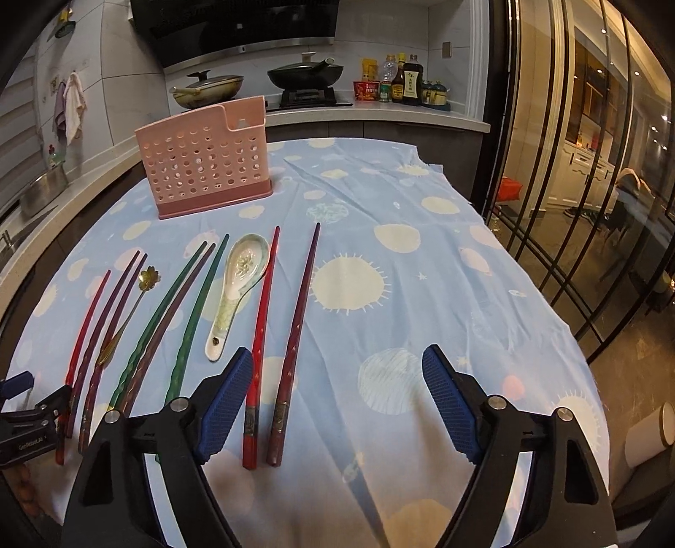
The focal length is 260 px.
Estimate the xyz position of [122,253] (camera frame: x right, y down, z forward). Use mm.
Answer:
(-289, -41, 259)

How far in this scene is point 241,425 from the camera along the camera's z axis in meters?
0.133

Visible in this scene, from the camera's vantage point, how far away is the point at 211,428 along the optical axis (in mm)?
65

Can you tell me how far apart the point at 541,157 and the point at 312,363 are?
1051 mm

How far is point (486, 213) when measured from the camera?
3.292 ft

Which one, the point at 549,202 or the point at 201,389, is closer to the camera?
the point at 201,389

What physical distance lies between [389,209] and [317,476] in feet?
0.950

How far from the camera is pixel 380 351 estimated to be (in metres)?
0.172

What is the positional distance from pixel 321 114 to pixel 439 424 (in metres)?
0.865

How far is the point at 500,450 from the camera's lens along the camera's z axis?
4.8cm

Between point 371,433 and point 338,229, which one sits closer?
point 371,433

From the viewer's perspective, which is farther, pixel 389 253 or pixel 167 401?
pixel 389 253

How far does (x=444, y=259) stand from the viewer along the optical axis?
0.244 meters

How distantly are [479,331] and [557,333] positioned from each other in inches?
3.56

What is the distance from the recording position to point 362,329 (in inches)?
7.28

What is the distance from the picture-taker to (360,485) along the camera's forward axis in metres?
0.108

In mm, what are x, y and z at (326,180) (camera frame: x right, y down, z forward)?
(-19, -158, 380)

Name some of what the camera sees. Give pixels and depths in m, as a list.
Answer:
- purple-brown chopstick (298, 333): 0.182 m
- red chopstick (262, 321): 0.189 m
- white ceramic soup spoon (236, 283): 0.214 m
